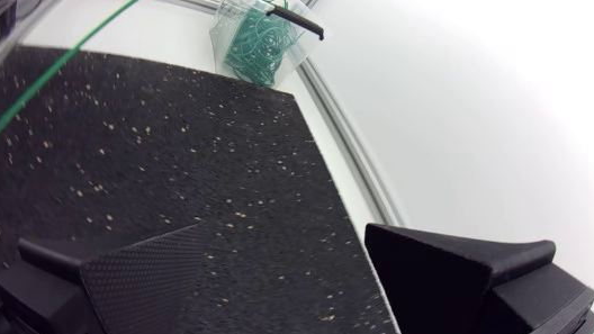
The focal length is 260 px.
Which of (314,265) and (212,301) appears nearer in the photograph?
(212,301)

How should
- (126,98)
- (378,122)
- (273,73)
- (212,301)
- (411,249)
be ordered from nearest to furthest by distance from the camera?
(411,249), (212,301), (126,98), (273,73), (378,122)

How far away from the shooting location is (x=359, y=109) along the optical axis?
57.0 cm

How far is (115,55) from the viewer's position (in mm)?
310

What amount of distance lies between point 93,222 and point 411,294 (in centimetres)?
25.8

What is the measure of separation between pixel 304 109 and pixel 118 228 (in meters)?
0.45

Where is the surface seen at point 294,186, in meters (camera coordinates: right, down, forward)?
(-0.004, 0.028, 0.375)

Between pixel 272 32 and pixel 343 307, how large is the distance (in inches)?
17.50

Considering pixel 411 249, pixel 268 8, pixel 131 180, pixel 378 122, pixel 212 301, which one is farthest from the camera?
pixel 378 122

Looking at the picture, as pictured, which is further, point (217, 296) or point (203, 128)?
point (203, 128)

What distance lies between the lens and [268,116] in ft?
1.46

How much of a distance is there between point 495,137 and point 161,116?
51.8cm

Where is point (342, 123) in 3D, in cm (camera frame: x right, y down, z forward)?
(10.1, -9.7, 55.6)

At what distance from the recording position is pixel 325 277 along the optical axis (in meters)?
0.31

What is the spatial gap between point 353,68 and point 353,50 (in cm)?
5.2

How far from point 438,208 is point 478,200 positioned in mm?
80

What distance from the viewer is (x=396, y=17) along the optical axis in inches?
19.28

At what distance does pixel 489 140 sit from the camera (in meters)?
0.34

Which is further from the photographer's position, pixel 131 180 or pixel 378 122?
pixel 378 122

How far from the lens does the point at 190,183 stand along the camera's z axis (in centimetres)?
27.8

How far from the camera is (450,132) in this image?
0.40 metres

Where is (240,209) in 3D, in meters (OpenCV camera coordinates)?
(-0.068, 0.051, 0.298)

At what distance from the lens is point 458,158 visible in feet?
1.27
